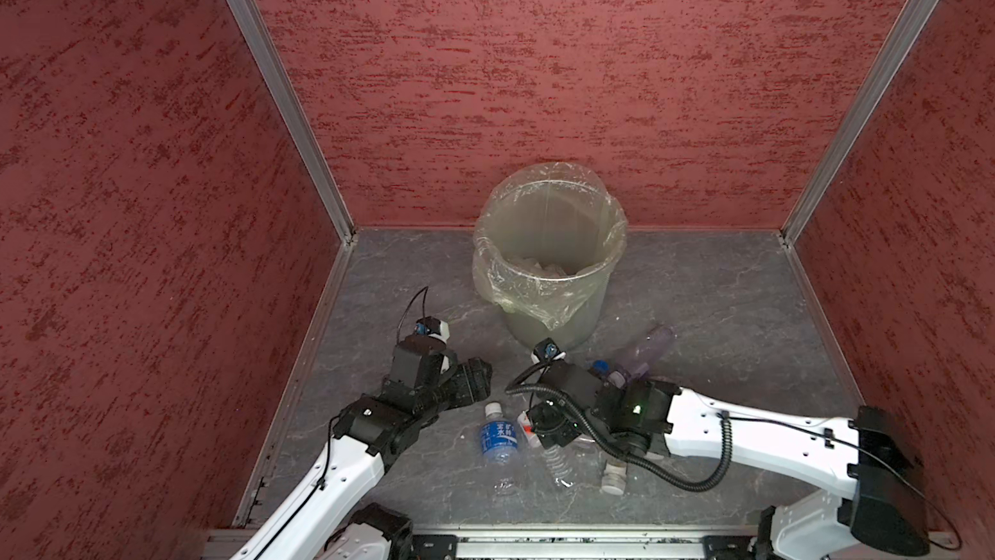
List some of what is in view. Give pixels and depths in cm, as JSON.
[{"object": "clear plastic bin liner", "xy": [546, 232], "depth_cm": 102.4}]
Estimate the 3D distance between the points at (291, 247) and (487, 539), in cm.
72.6
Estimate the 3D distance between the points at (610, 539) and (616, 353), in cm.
35.0
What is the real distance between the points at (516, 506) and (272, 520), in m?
0.448
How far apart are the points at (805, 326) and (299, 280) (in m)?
1.161
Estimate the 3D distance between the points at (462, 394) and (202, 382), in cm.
43.6
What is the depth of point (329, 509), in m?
0.481
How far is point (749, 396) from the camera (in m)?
0.956
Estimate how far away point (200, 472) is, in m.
0.762
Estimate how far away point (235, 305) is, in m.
0.841
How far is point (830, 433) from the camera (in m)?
0.447
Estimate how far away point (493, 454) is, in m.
0.849
